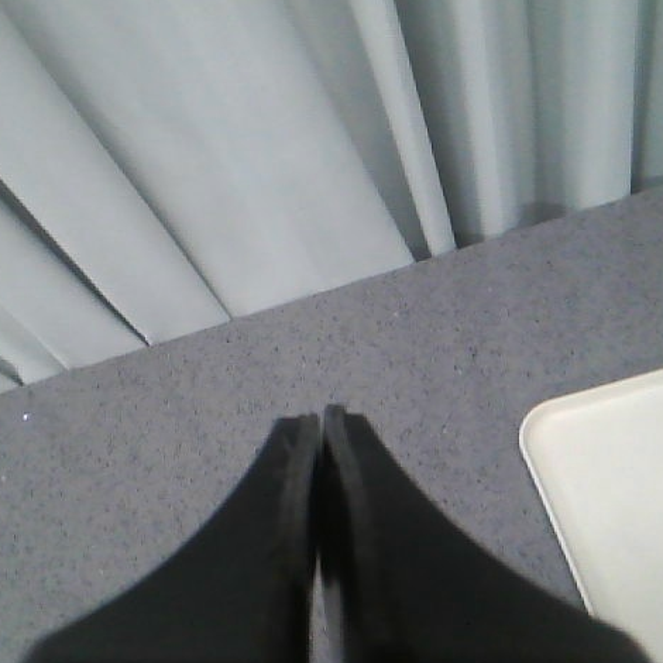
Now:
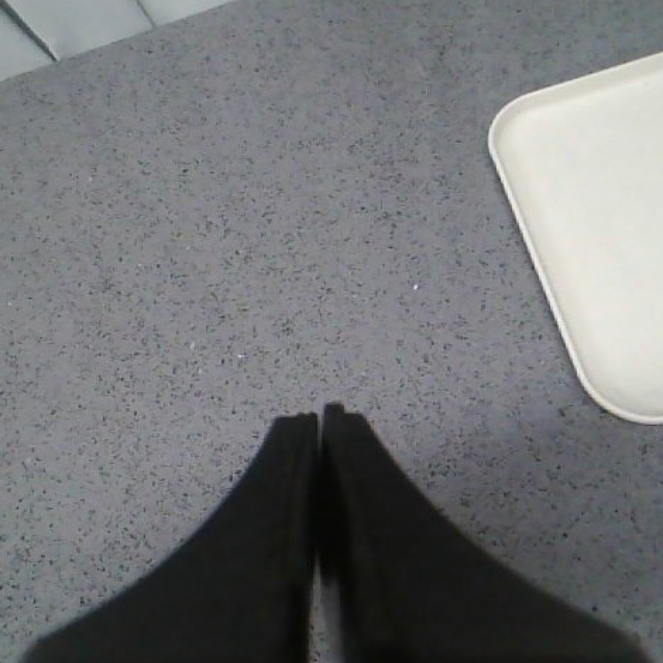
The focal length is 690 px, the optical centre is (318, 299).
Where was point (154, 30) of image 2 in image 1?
[231, 322]
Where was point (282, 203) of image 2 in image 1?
hidden
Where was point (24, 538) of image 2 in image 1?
out of view
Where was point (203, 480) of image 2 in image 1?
out of view
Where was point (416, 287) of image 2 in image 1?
hidden
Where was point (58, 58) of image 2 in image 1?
[151, 344]
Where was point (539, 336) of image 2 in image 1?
hidden
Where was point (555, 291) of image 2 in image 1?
[589, 589]
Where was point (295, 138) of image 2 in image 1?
hidden
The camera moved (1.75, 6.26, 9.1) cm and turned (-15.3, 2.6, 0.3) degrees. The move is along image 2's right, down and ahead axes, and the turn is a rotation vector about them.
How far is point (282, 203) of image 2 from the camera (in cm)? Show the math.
In image 1: hidden, so can't triangulate
Depth by eye ≈ 46.6 cm
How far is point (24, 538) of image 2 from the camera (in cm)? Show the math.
In image 1: out of view, so can't triangulate
Depth by eye ≈ 40.4 cm
